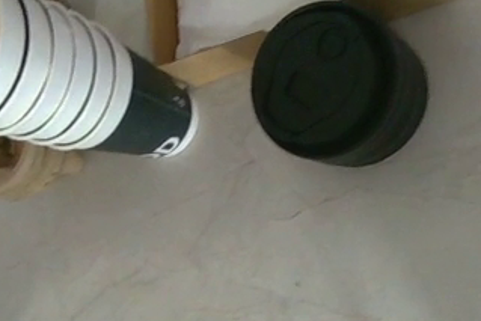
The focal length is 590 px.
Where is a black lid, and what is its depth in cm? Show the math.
Position in the image: (323, 76)
Opposite edges: (299, 153), (348, 5)
Apparent size = √((348 - 299)² + (153 - 5)²) = 156 px
Actual size ≈ 8.4 cm
Depth = focal length · actual size / apparent size = 590 · 8.4 / 156 = 31.8 cm
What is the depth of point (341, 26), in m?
0.316
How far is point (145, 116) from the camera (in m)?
0.408
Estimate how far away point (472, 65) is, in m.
0.352
